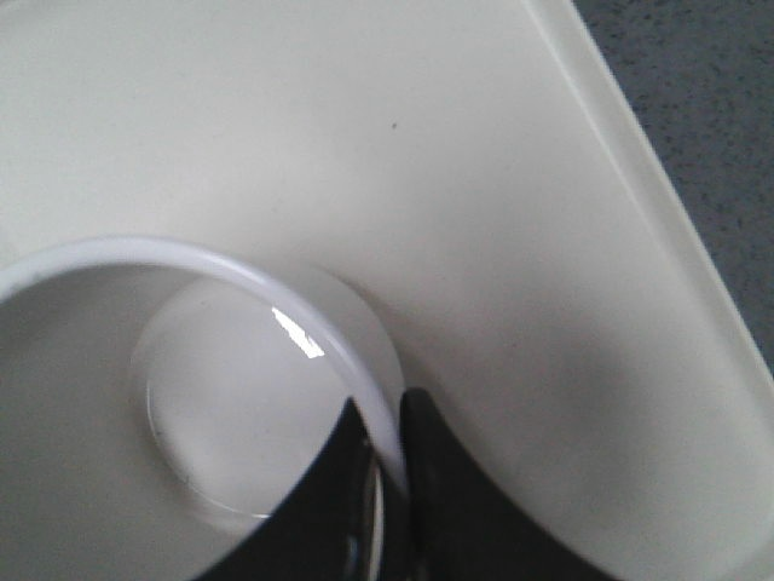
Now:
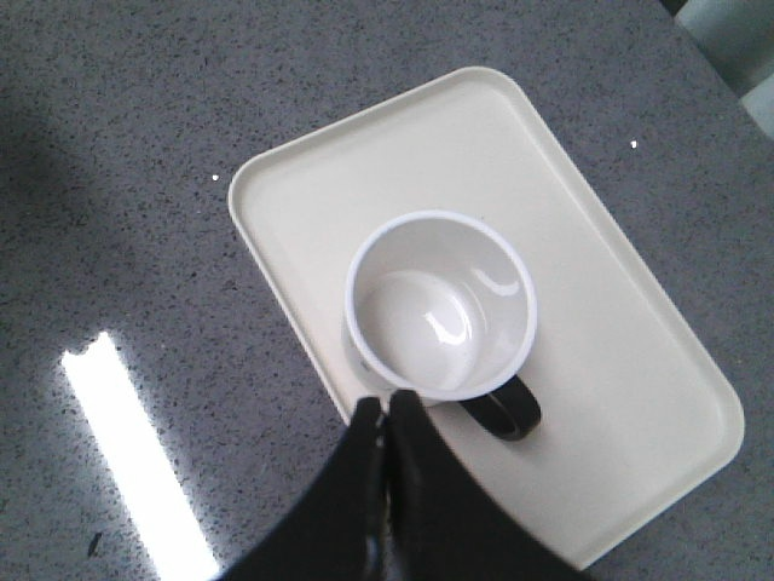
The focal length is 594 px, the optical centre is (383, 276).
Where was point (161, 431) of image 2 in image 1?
out of view
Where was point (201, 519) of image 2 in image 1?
out of view
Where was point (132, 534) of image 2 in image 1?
out of view
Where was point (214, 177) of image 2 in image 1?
out of view
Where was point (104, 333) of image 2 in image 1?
out of view
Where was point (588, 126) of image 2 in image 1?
out of view
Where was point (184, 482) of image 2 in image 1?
out of view
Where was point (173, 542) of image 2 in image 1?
out of view
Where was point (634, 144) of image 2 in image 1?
out of view
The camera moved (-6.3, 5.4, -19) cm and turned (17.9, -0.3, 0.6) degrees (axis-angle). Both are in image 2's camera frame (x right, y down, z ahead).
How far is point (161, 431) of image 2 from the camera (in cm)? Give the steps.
Match in image 1: out of view, so can't triangulate
Depth by eye ≈ 33.2 cm
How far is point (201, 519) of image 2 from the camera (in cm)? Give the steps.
Match in image 1: out of view, so can't triangulate
Depth by eye ≈ 32.1 cm
